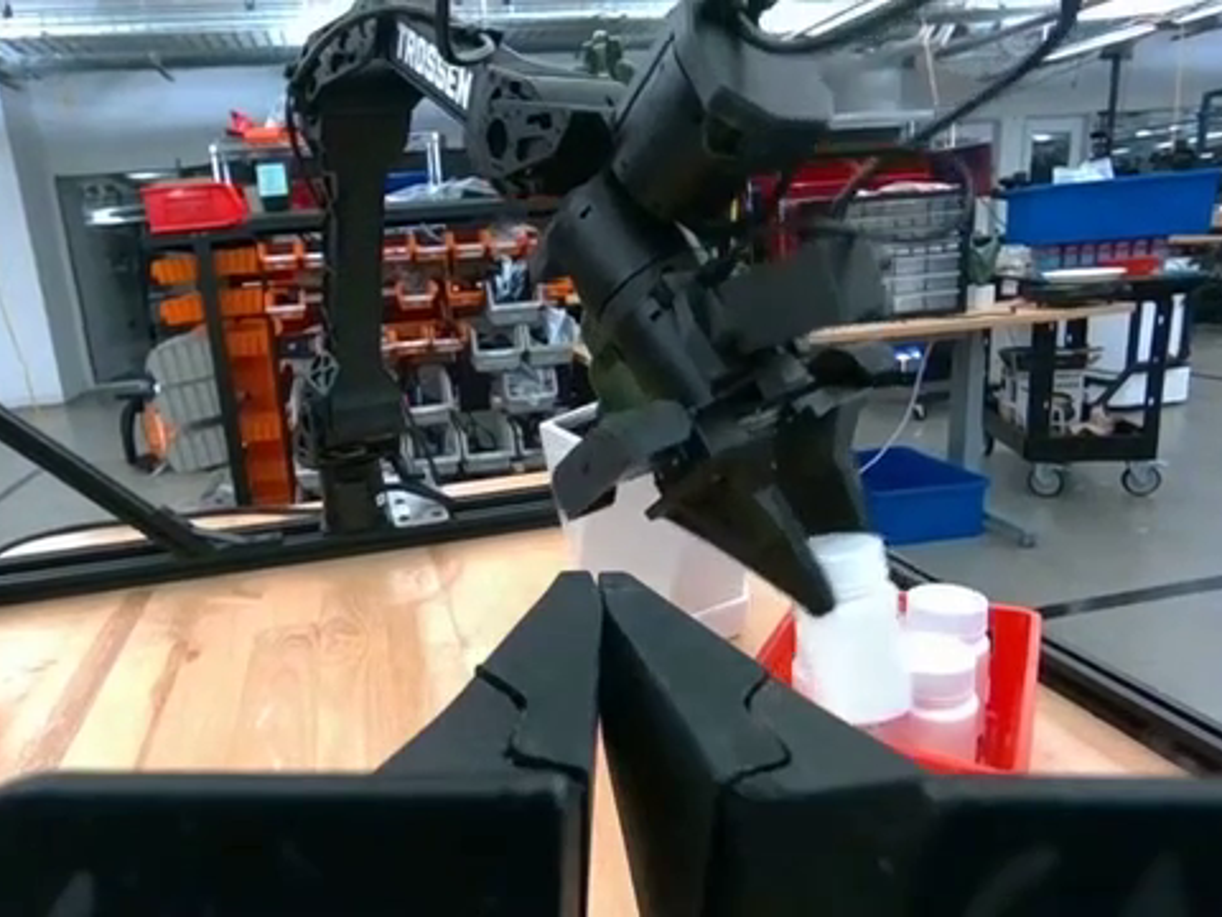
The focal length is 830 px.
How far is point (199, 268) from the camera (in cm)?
245.5
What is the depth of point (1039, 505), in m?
2.946
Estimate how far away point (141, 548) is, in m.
0.723
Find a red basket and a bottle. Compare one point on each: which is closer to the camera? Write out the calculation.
Red basket: at (197, 205), depth: about 252.1 cm
Bottle: at (849, 640), depth: about 33.4 cm
Comparison: 33.4 < 252.1
Closer: bottle
